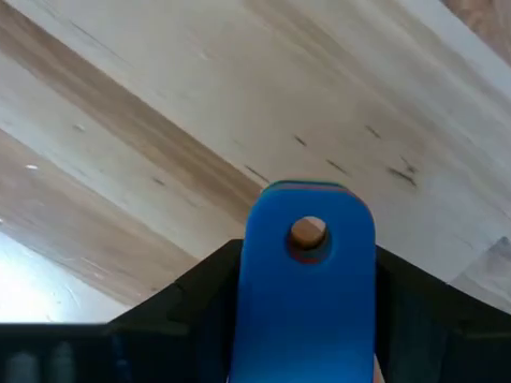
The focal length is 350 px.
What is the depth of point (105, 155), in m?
0.138
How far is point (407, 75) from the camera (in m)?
0.122
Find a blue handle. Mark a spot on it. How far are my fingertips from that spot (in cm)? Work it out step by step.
Where the fingertips would meet: pixel (304, 257), depth ≈ 11.0 cm
Blue handle: pixel (304, 338), depth ≈ 7.8 cm
Forward = object depth - fingertip depth = 7.8 - 11.0 = -3.2 cm
Right of the fingertips ≈ -0.3 cm
Down from the fingertips ≈ 1.3 cm
Total distance = sqrt(forward^2 + right^2 + down^2) = sqrt((-3.2)^2 + (-0.3)^2 + 1.3^2) = 3.5 cm
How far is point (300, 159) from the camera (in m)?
0.135
